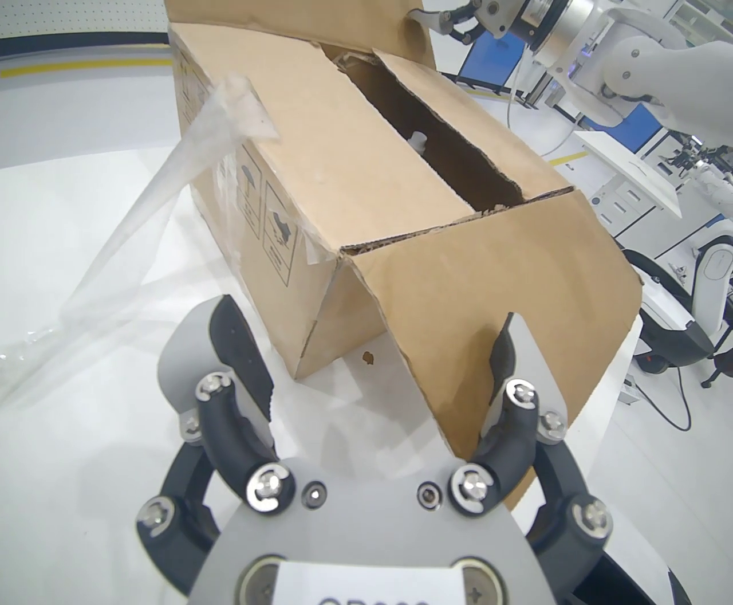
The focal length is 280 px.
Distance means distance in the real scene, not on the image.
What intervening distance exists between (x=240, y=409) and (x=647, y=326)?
195.6 centimetres

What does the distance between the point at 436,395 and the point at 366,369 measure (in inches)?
6.48

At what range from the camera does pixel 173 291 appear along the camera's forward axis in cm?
23.9

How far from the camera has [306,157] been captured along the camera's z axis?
0.465 feet

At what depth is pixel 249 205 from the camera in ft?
0.544

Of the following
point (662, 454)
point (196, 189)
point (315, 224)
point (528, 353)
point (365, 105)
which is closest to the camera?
point (528, 353)

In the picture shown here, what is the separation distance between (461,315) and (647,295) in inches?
73.79

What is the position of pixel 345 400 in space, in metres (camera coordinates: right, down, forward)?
(-0.025, 0.087, 0.242)

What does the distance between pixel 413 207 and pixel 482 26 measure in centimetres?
29.5

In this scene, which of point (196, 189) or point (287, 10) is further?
point (196, 189)

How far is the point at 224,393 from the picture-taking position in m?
0.077

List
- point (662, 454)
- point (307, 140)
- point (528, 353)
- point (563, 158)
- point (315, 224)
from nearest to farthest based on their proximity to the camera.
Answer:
point (528, 353)
point (315, 224)
point (307, 140)
point (662, 454)
point (563, 158)

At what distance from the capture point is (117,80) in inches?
50.71

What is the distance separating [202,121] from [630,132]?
7.508 meters

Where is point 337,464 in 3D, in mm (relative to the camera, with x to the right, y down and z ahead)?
(-29, 128, 213)

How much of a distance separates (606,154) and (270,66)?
164.6 cm

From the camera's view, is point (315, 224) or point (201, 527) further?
point (315, 224)

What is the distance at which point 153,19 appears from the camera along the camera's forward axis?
1404mm

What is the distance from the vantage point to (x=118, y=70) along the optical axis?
4.384ft

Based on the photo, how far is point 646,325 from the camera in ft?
4.436

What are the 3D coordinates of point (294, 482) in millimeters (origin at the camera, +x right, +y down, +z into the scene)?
(-18, 42, 62)

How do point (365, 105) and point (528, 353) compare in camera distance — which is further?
point (365, 105)

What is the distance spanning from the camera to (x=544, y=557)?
6.1 centimetres
